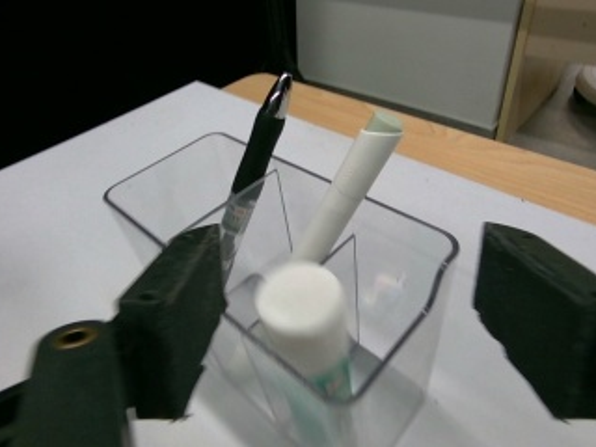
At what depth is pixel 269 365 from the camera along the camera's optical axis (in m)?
0.12

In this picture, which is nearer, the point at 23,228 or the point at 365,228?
the point at 365,228

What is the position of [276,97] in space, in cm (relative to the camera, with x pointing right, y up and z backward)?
(-0.8, 4.8, -15.6)

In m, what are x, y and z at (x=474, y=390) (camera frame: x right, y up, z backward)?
(0.083, -0.079, -0.188)

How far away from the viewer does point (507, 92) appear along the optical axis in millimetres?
1249

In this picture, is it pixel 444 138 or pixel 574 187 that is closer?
pixel 574 187

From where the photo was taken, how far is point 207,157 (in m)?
0.20

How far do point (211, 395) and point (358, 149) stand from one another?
0.15 metres

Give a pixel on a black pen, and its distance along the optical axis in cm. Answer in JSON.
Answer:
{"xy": [252, 151], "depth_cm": 16.5}

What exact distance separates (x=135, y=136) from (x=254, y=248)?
279 millimetres

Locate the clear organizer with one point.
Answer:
[202, 187]

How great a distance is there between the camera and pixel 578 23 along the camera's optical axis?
1045mm

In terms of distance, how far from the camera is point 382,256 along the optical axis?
6.00 inches

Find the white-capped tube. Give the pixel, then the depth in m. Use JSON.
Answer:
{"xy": [306, 310], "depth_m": 0.132}

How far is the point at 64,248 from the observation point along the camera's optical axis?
1.000 feet

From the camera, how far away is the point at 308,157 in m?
0.35

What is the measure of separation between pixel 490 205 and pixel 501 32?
112.4 centimetres

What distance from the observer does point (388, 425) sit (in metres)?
0.15

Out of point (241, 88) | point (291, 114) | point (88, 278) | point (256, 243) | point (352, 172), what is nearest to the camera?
point (352, 172)

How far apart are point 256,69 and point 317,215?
142.0 cm
